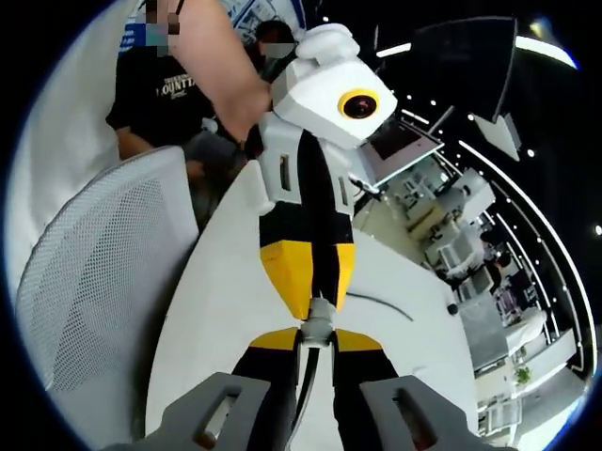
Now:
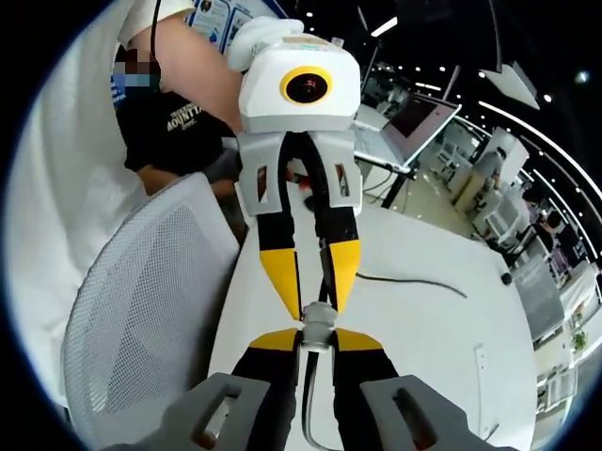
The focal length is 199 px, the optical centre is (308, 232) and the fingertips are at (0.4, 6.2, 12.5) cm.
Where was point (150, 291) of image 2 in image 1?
[104, 265]
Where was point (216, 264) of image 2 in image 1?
[174, 247]
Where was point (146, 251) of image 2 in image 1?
[107, 219]
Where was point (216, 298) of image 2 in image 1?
[167, 283]
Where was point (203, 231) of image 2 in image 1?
[168, 210]
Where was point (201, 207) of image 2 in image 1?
[172, 183]
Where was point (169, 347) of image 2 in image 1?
[115, 328]
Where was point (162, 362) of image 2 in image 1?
[107, 343]
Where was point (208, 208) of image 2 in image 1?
[178, 186]
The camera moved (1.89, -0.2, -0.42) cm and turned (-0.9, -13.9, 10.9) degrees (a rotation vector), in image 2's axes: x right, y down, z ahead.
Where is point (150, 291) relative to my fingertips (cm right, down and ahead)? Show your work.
Match in image 1: (104, 265)
Lens distortion: too large to triangulate
Depth by eye ~ 17.6 cm
Right of the camera ~ -19.0 cm
Down from the camera ~ 7.1 cm
From the fingertips = (right, down, depth) - fingertips = (-19.0, 7.1, 17.6) - (0.4, 6.2, 12.5) = (-19.4, 0.9, 5.1) cm
Between the fingers? no
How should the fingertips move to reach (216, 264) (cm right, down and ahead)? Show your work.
Match in image 1: (174, 247)
Lens distortion: too large to triangulate
Depth by eye ~ 30.6 cm
Right of the camera ~ -15.4 cm
Down from the camera ~ 5.3 cm
From the fingertips = (right, down, depth) - fingertips = (-15.4, 5.3, 30.6) - (0.4, 6.2, 12.5) = (-15.8, -0.9, 18.1) cm
Between the fingers? no
